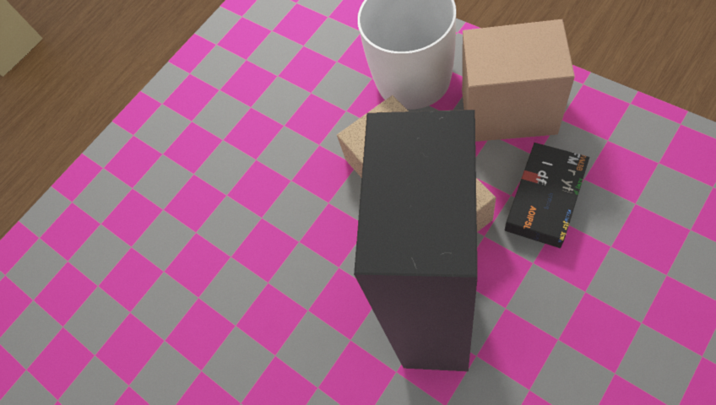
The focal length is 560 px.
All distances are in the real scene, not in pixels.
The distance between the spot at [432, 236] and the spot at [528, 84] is 26.8cm.
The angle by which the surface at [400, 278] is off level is 89°.
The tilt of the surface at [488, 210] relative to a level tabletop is 90°.
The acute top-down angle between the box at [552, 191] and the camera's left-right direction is 67°.
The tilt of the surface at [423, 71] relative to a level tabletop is 89°.
